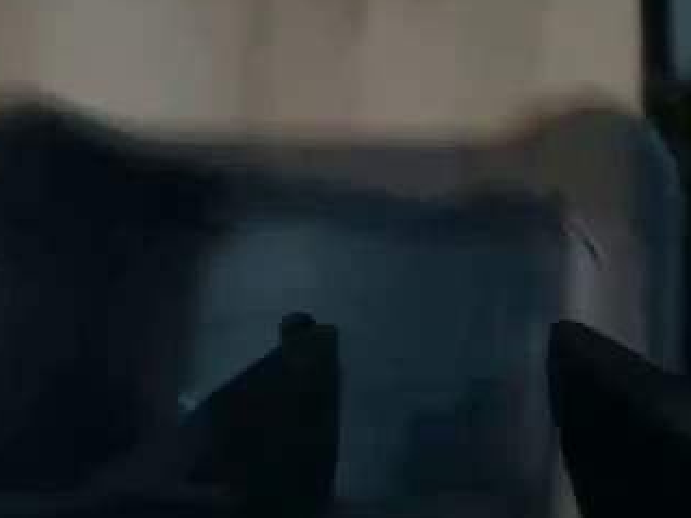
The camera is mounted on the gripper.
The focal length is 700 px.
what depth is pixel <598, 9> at Approx. 0.377 m.
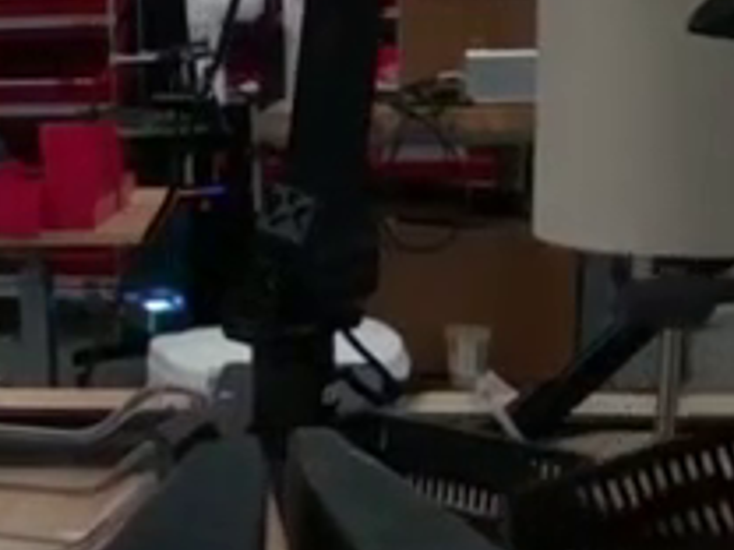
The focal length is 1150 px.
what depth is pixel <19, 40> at Approx. 3.990 m.
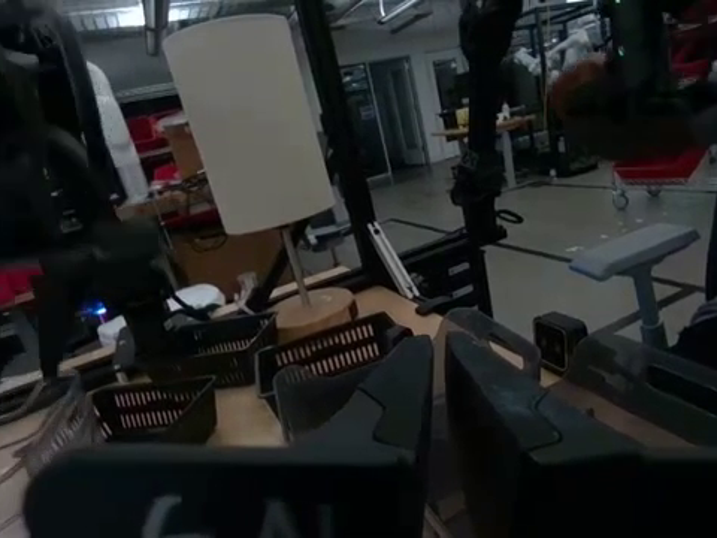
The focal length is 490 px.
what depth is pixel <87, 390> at Approx. 0.713 m.
